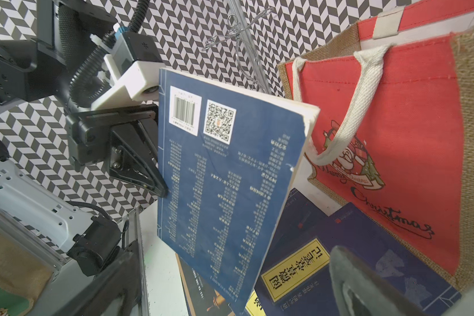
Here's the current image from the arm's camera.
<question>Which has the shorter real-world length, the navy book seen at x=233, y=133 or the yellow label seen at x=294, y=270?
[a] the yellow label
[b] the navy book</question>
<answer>a</answer>
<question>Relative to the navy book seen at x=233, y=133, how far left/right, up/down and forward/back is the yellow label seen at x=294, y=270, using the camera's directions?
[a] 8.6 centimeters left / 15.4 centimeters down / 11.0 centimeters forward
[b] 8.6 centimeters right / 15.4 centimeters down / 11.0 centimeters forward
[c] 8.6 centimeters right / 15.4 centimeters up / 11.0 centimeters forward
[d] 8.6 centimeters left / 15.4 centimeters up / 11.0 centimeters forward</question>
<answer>b</answer>
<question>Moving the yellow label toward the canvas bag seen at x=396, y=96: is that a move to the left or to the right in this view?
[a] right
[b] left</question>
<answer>a</answer>
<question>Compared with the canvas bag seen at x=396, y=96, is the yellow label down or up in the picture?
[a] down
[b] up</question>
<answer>a</answer>
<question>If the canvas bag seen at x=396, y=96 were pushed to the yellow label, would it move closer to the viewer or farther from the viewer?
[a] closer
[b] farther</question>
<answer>b</answer>
